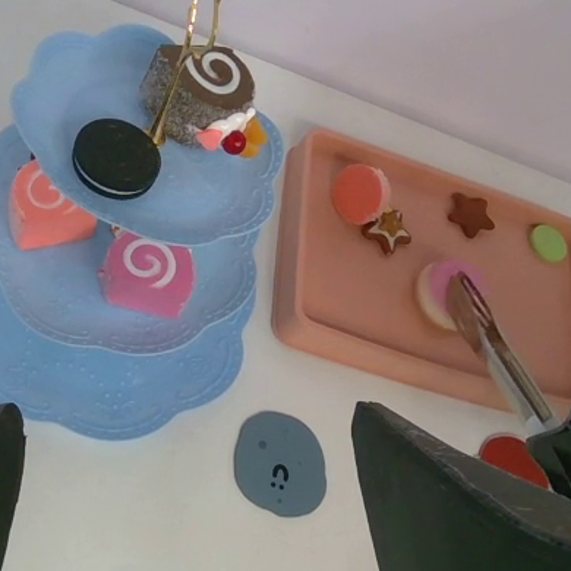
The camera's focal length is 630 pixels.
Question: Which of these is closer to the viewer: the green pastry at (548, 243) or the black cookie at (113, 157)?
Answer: the black cookie

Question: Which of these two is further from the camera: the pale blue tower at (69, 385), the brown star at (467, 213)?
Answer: the brown star

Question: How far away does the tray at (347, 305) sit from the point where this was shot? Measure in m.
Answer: 0.586 m

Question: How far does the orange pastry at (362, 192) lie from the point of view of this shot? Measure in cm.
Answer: 59.9 cm

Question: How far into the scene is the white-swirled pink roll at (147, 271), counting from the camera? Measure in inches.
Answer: 15.8 in

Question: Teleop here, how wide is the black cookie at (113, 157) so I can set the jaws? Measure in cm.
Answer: 4.7 cm

